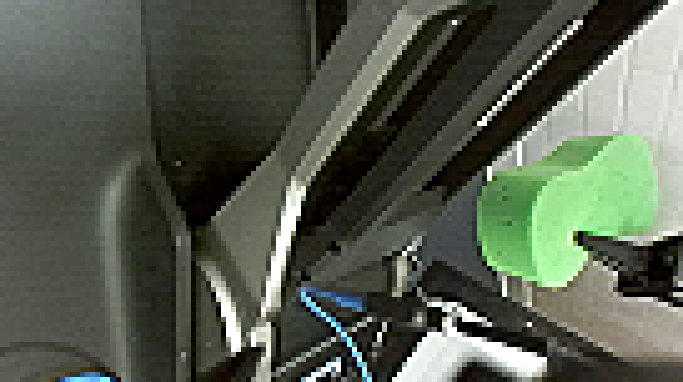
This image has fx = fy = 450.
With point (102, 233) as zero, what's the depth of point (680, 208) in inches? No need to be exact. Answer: 29
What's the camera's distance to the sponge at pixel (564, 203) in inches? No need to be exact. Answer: 19
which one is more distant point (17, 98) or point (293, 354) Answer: point (293, 354)
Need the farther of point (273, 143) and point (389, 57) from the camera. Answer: point (273, 143)
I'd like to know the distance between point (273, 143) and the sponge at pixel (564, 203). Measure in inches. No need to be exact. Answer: 12
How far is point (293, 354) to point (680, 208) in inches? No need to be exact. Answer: 42
